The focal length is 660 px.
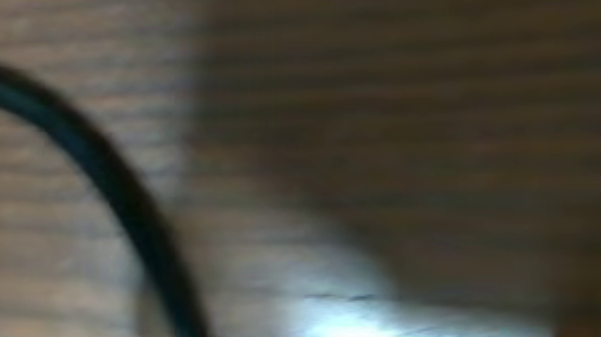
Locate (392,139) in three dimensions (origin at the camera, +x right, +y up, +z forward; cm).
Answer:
(1.2, 0.4, 8.6)

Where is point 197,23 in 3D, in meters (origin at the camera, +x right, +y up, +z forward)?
(-0.013, 0.019, 0.089)

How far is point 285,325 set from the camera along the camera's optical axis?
98mm

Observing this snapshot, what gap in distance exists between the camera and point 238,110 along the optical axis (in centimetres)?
9.1

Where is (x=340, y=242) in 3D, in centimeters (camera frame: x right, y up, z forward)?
(0.6, -1.0, 9.2)

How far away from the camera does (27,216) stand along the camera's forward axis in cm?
10.4

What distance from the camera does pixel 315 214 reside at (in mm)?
92

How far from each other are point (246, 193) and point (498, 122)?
1.39 inches

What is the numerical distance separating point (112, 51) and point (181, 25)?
0.011 m

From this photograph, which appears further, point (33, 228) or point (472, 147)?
point (33, 228)

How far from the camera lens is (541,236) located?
0.085 metres

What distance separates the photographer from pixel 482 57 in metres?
0.081

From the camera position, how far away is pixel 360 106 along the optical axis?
8.6cm

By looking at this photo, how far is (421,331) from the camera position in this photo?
0.304 feet

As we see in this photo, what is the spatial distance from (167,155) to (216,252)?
0.052 ft

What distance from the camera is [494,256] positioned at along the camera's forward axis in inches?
3.43

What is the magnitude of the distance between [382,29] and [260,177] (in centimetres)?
2.6

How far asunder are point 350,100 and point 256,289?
0.032 m
